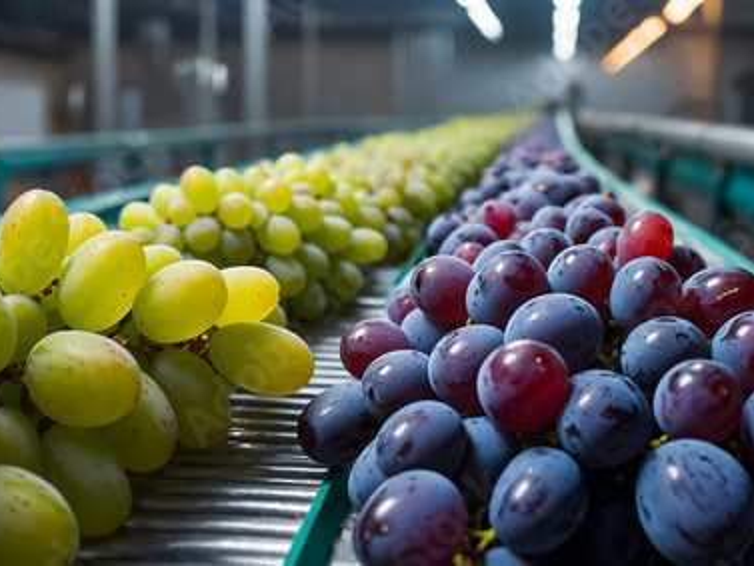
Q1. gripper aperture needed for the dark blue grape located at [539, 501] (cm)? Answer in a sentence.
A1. The real width of the dark blue grape located at [539, 501] is roughly 2.2 centimetres.

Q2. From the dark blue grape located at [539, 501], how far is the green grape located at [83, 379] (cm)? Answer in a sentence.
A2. Measured point to point, the dark blue grape located at [539, 501] and the green grape located at [83, 379] are 10.2 centimetres apart.

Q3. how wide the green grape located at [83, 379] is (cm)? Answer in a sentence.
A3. To grasp the green grape located at [83, 379], the gripper must open about 2.0 centimetres.

